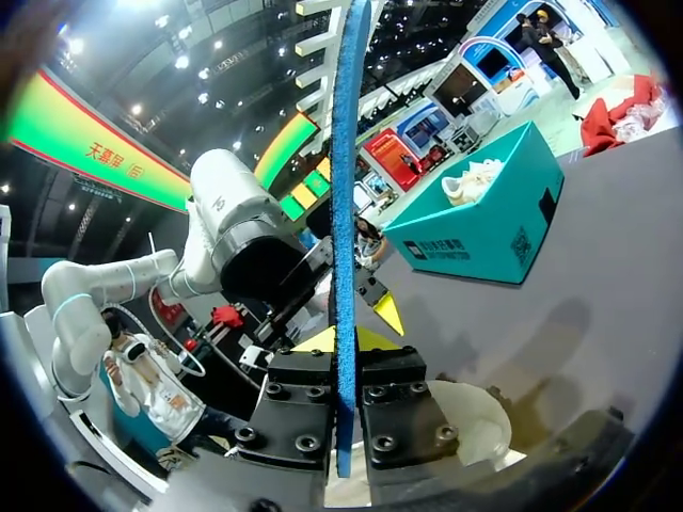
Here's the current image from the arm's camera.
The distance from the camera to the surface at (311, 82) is 5.92 metres.
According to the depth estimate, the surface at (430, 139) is 6.95 metres from the camera.
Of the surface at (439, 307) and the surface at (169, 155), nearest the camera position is the surface at (439, 307).
